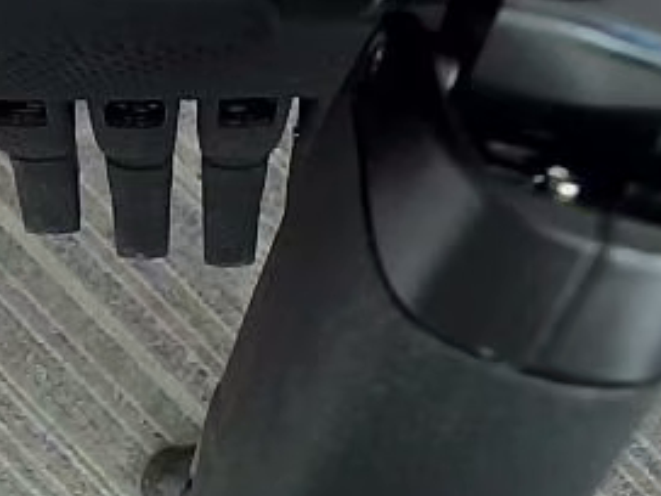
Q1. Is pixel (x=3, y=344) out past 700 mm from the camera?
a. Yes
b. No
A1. b

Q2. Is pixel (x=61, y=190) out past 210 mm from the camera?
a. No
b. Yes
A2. a

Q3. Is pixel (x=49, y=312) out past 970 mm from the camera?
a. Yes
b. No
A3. b

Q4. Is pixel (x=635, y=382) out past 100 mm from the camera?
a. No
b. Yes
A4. a

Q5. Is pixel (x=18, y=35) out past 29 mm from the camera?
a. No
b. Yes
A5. b

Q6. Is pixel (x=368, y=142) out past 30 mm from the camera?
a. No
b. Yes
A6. b

